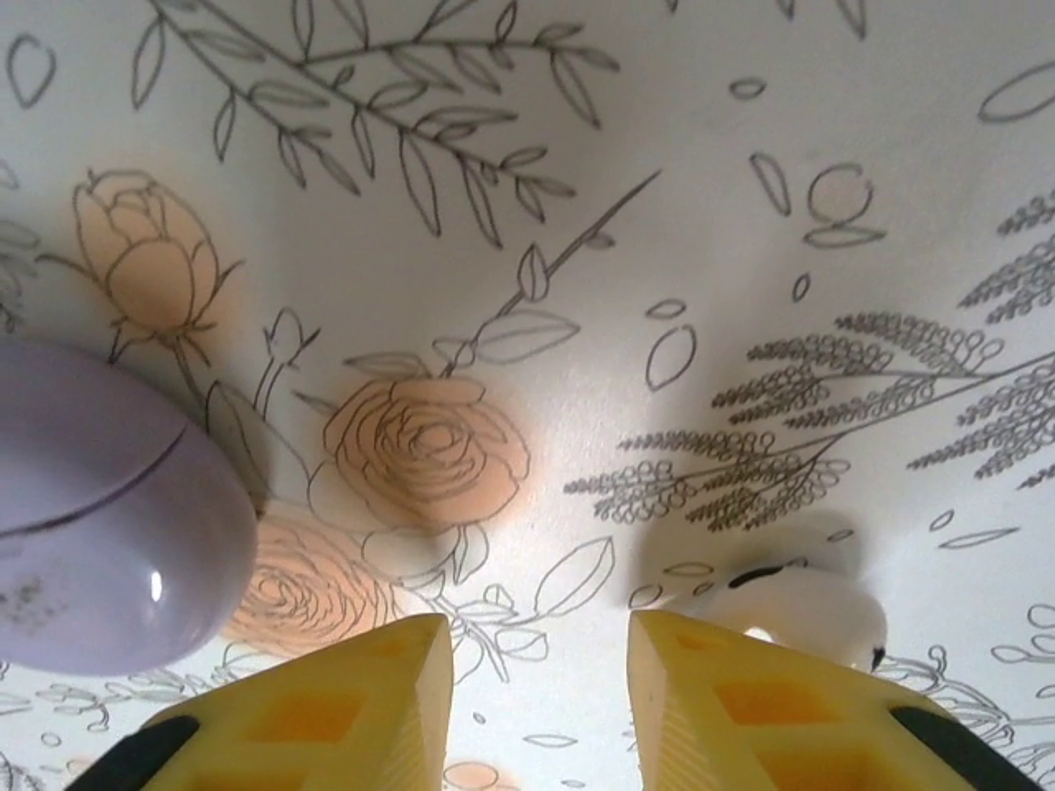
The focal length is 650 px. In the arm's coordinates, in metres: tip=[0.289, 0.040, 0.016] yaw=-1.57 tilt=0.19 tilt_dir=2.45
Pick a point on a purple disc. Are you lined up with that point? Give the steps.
Purple disc: pixel (98, 510)
Going straight down, the gripper lands at: (545, 598)
Error right in the picture ≈ -0.044 m
Error up in the picture ≈ 0.035 m
Picture right, in the arm's axes = (cos(yaw), sin(yaw)) = (cos(-1.57), sin(-1.57)) = (0.001, -1.000)
Picture up, in the arm's axes = (-sin(yaw), cos(yaw)) = (1.000, 0.001)
Move = error right × picture right + error up × picture up = -0.044 × (0.001, -1.000) + 0.035 × (1.000, 0.001) = (0.035, 0.044) m
Goal = tip + move = (0.289, 0.040) + (0.035, 0.044) = (0.324, 0.084) m
Length of the move = √(0.035² + 0.044²) = 0.056 m
Lined up (within 0.02 m)? 0.056 ≥ 0.02, so no
